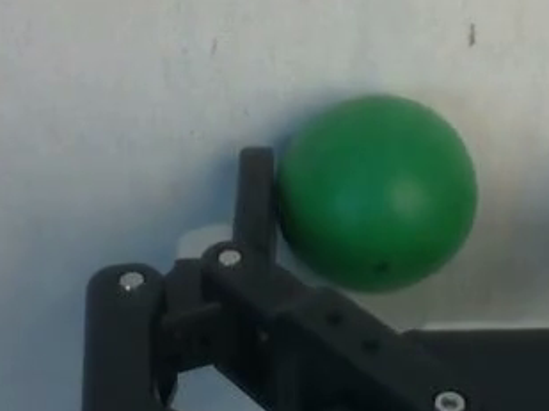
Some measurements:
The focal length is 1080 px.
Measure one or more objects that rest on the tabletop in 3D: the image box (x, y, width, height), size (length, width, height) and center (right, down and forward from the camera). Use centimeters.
- green ball: [279, 96, 199, 196], [4.0, 3.3, 4.6], [2.1, -0.8, 23.3] cm

